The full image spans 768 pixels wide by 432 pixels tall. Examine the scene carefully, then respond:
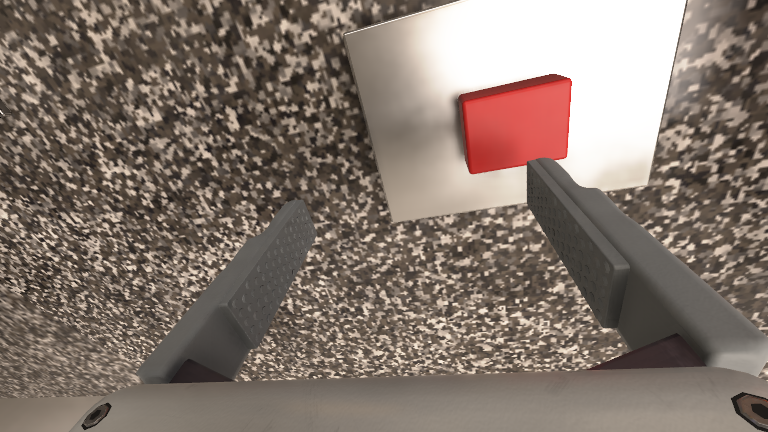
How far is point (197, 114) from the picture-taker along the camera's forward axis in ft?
0.681

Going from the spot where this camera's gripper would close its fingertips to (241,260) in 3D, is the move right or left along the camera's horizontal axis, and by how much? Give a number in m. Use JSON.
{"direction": "left", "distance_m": 0.066}

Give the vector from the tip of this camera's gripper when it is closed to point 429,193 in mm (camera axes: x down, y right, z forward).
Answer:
(-8, 17, 54)

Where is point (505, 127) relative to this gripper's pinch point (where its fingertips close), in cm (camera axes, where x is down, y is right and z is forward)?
(-3.8, 4.8, 0.6)

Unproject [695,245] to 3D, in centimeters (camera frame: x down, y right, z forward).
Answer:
(2.1, 22.5, 21.8)

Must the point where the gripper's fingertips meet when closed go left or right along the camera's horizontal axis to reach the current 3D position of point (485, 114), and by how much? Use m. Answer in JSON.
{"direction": "right", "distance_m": 0.038}

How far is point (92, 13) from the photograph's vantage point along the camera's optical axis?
0.182 meters

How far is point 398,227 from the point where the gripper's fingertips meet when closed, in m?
0.094

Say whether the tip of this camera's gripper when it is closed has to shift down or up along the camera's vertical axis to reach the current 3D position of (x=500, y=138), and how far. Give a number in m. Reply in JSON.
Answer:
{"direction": "up", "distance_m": 0.033}

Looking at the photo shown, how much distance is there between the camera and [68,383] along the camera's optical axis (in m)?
0.444

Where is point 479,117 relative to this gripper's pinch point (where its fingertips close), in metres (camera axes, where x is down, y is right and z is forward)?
(-0.042, 0.035, 0.005)

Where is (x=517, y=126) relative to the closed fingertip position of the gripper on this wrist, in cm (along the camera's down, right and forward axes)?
(-3.8, 5.4, 0.5)

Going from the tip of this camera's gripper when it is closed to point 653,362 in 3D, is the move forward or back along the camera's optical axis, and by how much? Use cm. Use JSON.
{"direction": "back", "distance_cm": 9.2}

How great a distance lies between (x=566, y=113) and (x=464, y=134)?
1.89 inches

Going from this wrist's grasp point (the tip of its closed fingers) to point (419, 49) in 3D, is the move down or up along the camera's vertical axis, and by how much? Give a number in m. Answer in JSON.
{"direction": "up", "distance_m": 0.080}

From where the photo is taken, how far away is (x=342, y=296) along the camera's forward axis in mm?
285

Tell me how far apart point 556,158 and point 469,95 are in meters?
0.056

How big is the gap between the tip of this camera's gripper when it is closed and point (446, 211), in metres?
0.067

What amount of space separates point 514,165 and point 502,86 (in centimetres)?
4.1

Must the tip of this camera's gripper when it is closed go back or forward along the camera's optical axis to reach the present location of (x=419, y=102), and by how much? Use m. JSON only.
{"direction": "forward", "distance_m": 0.025}
